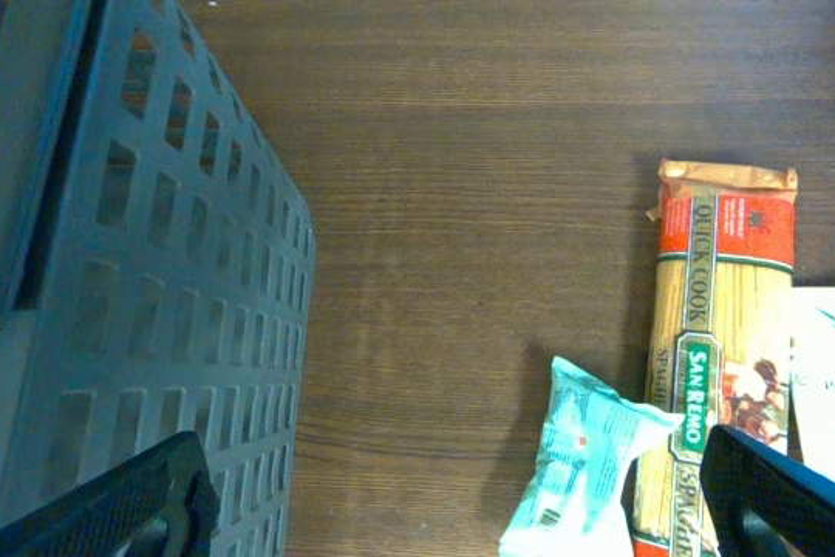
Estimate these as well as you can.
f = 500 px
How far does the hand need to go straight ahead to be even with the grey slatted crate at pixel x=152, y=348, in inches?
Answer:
Still 2.8 in.
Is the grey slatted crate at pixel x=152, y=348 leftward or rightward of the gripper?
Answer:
Hmm, left.
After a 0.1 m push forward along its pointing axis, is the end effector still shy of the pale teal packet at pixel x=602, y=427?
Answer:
yes
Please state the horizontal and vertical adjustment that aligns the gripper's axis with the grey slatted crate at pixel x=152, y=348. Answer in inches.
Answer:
Move 4.1 in to the left and 0.9 in down.
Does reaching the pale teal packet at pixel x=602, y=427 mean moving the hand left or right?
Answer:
Right, as far as I can tell.
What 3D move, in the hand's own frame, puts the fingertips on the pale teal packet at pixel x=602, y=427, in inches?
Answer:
Using the gripper's own axes, the move from the fingertips to the pale teal packet at pixel x=602, y=427 is 3.5 in to the right, 5.7 in down and 6.6 in forward.
